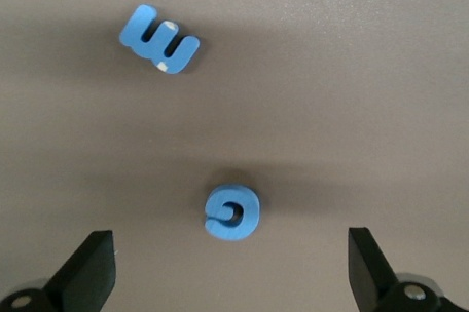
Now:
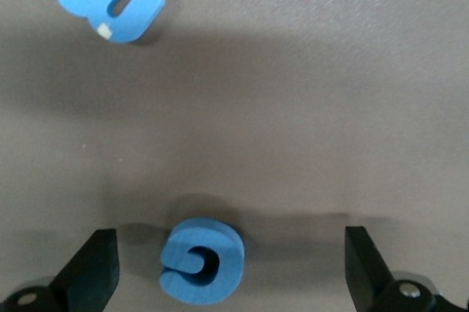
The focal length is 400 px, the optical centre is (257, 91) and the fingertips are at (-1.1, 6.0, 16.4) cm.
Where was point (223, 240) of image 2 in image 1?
[245, 197]
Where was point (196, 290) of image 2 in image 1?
[229, 230]
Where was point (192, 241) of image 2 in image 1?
[225, 199]
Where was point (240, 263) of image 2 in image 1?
[257, 211]
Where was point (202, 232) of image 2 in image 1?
[231, 192]
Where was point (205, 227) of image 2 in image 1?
[233, 189]
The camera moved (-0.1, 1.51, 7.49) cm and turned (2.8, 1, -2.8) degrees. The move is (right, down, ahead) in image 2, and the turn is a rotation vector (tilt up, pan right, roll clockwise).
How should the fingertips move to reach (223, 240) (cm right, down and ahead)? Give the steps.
In image 1: (245, 197)
Lens distortion: small
With the camera's turn undone = (245, 197) rotated by (-2.8, -1, 2.8) degrees = (232, 217)
Shift in y = 217 − 240 = -23 px
Pixels from centre = 217 − 91 = 126 px
Depth = (focal length × move down − pixels from centre × move ahead) / shift = (400 × 1.51 − 126 × 7.49) / (-23) = (604 − 943.74) / (-23) = -339.74 / (-23) = 14.8 cm
Right of the camera = (x − centre x) × depth / focal length = (223 − 257) × 14.8 / 400 = -1.3 cm
Down from the camera = (y − centre y) × depth / focal length = (240 − 91) × 14.8 / 400 = 5.5 cm
From the fingertips = (right, down, depth) − fingertips = (-1.3, 5.5, 14.8) − (-1.1, 6.0, 16.4) = (-0.2, -0.5, -1.6) cm
Between the fingers? yes
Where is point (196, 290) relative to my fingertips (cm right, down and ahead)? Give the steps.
In image 1: (229, 230)
Lens distortion: small
With the camera's turn undone = (229, 230) rotated by (-2.8, -1, 2.8) degrees = (214, 251)
Shift in y = 251 − 290 = -39 px
Pixels from centre = 251 − 91 = 160 px
Depth = (focal length × move down − pixels from centre × move ahead) / shift = (400 × 1.51 − 160 × 7.49) / (-39) = (604 − 1198.4) / (-39) = -594.4 / (-39) = 15.2 cm
Right of the camera = (x − centre x) × depth / focal length = (196 − 257) × 15.2 / 400 = -2.3 cm
Down from the camera = (y − centre y) × depth / focal length = (290 − 91) × 15.2 / 400 = 7.6 cm
From the fingertips = (right, down, depth) − fingertips = (-2.3, 7.6, 15.2) − (-1.1, 6.0, 16.4) = (-1.2, 1.6, -1.2) cm
Between the fingers? maybe
